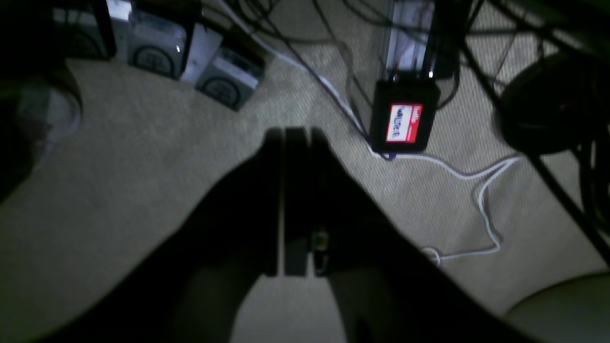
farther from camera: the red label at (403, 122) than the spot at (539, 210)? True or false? False.
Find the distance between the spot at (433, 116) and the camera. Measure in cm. ~63.2 centimeters.
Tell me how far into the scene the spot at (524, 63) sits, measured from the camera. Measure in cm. ~65.9 centimeters.
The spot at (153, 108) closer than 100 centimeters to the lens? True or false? True.
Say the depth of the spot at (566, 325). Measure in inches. ~37.8 inches.
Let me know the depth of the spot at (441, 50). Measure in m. ~0.578 meters.
